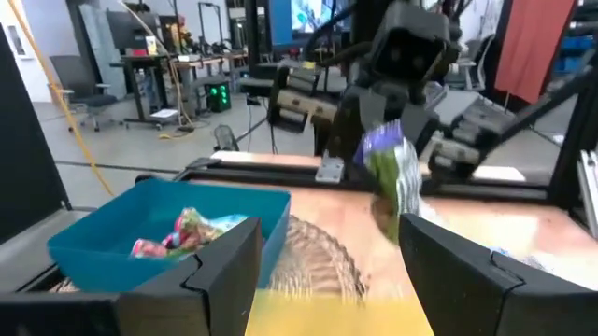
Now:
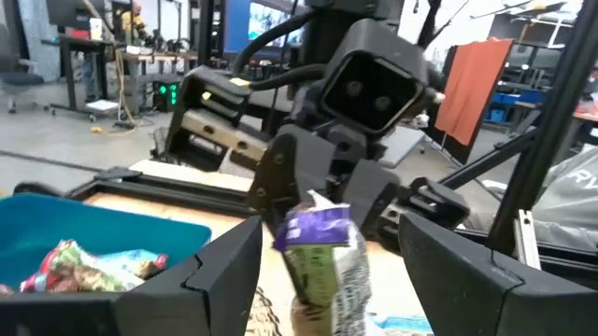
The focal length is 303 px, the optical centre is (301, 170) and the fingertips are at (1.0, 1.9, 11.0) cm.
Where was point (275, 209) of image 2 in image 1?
[349, 151]
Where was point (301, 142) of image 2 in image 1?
[361, 99]
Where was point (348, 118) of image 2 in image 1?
[393, 76]
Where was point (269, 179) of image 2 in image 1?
[342, 129]
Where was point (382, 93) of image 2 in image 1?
[417, 54]
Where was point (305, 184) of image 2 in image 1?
[369, 127]
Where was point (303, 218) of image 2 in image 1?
[373, 137]
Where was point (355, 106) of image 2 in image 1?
[397, 67]
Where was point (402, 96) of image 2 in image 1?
[432, 54]
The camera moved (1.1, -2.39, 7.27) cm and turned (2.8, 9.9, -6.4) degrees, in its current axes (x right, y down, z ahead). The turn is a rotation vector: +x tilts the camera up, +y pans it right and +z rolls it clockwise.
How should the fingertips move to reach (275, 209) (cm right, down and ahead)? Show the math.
Same point in image 1: (349, 151)
Lens distortion: small
Corrected for the turn = (349, 151) rotated by (-2.8, -9.9, 6.4) degrees = (297, 168)
Parallax in y = 168 - 209 = -41 px
Pixels from centre = 168 - 170 = -2 px
Depth = (focal length * move down - pixels from centre * move ahead) / parallax = (303 * (-2.39) - (-2) * 7.27) / (-41) = (-724.17 - (-14.54)) / (-41) = -709.63 / (-41) = 17.3 cm
Right of the camera = (x - centre x) * depth / focal length = (275 - 301) * 17.3 / 303 = -1.5 cm
Down from the camera = (y - centre y) * depth / focal length = (209 - 170) * 17.3 / 303 = 2.2 cm
Offset = (right, down, depth) - fingertips = (-1.5, 2.2, 17.3) - (1.0, 1.9, 11.0) = (-2.5, 0.3, 6.3) cm
Is that point where the fingertips would close? no
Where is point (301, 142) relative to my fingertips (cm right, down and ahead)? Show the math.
Same point in image 1: (361, 99)
Lens distortion: small
Corrected for the turn = (361, 99) rotated by (-2.8, -9.9, 6.4) degrees = (314, 120)
Parallax in y = 120 - 142 = -22 px
Pixels from centre = 120 - 170 = -50 px
Depth = (focal length * move down - pixels from centre * move ahead) / parallax = (303 * (-2.39) - (-50) * 7.27) / (-22) = (-724.17 - (-363.5)) / (-22) = -360.67 / (-22) = 16.4 cm
Right of the camera = (x - centre x) * depth / focal length = (301 - 301) * 16.4 / 303 = 0.0 cm
Down from the camera = (y - centre y) * depth / focal length = (142 - 170) * 16.4 / 303 = -1.5 cm
Offset = (right, down, depth) - fingertips = (0.0, -1.5, 16.4) - (1.0, 1.9, 11.0) = (-1.0, -3.4, 5.4) cm
Is that point where the fingertips would close? no
